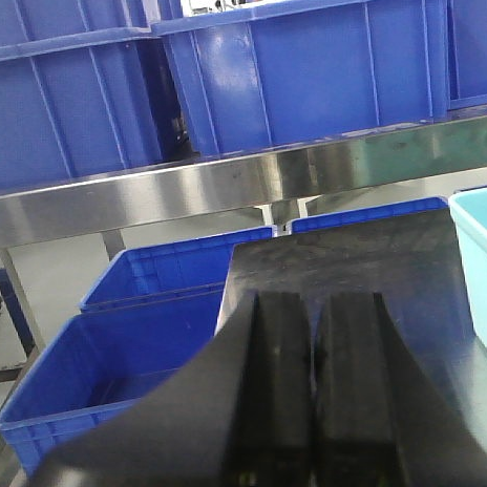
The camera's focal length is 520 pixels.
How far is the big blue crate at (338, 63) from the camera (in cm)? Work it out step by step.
Actual size ≈ 32.3 cm
Endpoints: (178, 91), (447, 45)
Size in pixels = sqrt((447 - 178)^2 + (91 - 45)^2) = 273 px
Distance = focal length * actual size / size in pixels = 520 * 32.3 / 273 = 61.5 cm
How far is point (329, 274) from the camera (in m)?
0.501
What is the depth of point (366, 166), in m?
0.573
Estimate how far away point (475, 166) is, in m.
0.577
